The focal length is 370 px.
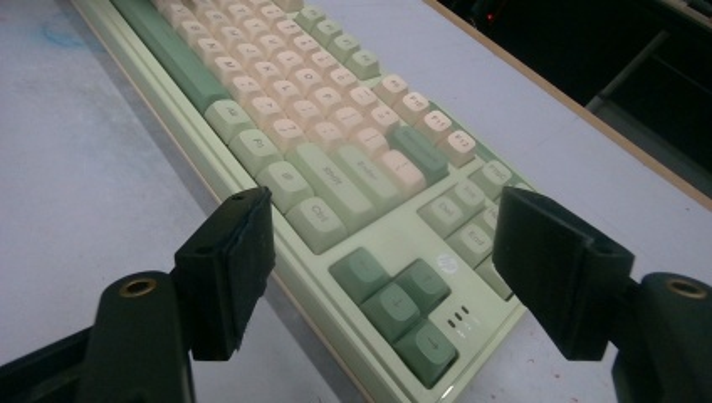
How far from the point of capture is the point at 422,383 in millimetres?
129

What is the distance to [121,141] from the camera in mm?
180

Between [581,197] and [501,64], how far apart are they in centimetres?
19.9

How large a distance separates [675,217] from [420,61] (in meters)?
0.27

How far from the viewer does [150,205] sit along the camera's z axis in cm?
16.3

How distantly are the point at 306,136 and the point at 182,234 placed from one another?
0.07m

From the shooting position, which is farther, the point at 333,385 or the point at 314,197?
the point at 314,197

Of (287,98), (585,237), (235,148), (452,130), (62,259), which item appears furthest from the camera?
(452,130)

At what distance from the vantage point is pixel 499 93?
14.36 inches

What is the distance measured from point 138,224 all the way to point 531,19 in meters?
1.90

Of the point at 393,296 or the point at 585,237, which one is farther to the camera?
the point at 393,296

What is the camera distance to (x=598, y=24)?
1.40 m

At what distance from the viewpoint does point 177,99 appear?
0.596ft

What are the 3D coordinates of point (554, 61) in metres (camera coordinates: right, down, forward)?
(0.857, -0.602, 1.556)

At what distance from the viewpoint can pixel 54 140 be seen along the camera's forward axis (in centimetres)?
16.9

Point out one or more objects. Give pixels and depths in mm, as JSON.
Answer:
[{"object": "arrow keys", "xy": [395, 303], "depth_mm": 138}]

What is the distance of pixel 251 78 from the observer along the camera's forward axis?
19.9 centimetres

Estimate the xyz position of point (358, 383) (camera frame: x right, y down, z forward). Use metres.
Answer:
(0.001, 0.069, 0.138)
